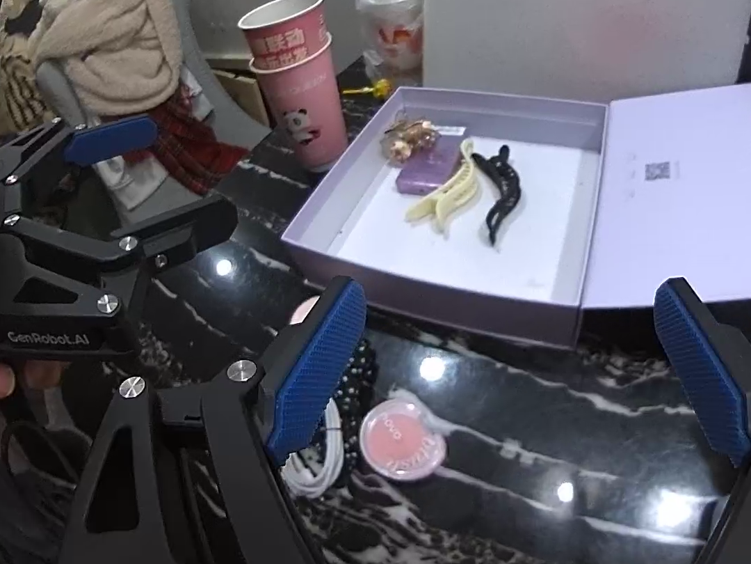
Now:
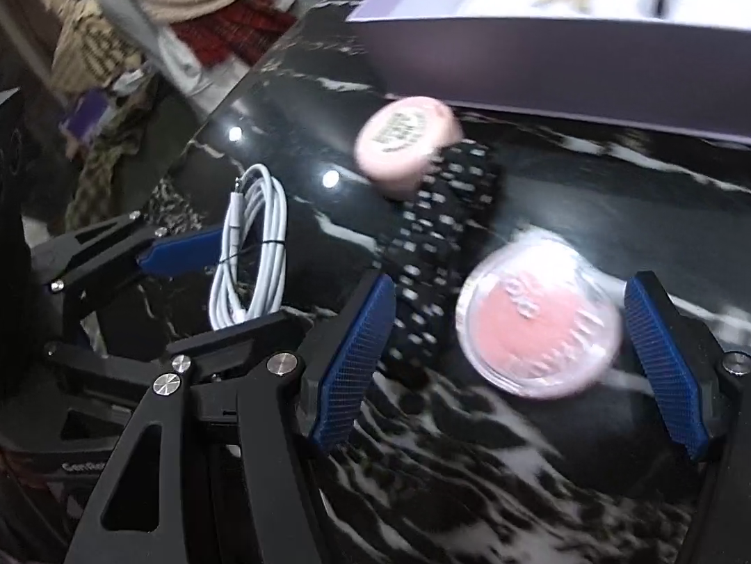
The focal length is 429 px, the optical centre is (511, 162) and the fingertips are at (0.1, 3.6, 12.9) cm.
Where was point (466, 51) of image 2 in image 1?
[357, 280]
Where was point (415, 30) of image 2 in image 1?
[325, 262]
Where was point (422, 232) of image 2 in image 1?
[340, 398]
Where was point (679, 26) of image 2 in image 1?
[481, 289]
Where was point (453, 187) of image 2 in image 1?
[351, 372]
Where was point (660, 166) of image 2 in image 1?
[475, 355]
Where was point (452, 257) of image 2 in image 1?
[357, 410]
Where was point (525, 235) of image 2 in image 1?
[395, 394]
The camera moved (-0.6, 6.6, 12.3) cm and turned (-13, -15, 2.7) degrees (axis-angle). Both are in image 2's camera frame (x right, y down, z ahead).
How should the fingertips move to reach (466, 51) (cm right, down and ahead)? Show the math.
Match in image 1: (357, 280)
Lens distortion: too large to triangulate
Depth ~ 18.5 cm
Right of the camera = (x - centre x) * depth / focal length = (466 - 511) * 18.5 / 429 = -1.9 cm
Down from the camera = (y - centre y) * depth / focal length = (51 - 162) * 18.5 / 429 = -4.8 cm
Offset = (right, down, depth) - fingertips = (-1.9, -4.8, 18.5) - (0.1, 3.6, 12.9) = (-2.0, -8.4, 5.6) cm
Between the fingers? no
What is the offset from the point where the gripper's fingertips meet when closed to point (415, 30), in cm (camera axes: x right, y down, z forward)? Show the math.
Match in image 1: (325, 262)
Lens distortion: too large to triangulate
Depth ~ 18.6 cm
Right of the camera ~ -4.4 cm
Down from the camera ~ -6.0 cm
Offset = (right, down, depth) - fingertips = (-4.4, -6.0, 18.6) - (0.1, 3.6, 12.9) = (-4.5, -9.6, 5.7) cm
Between the fingers? no
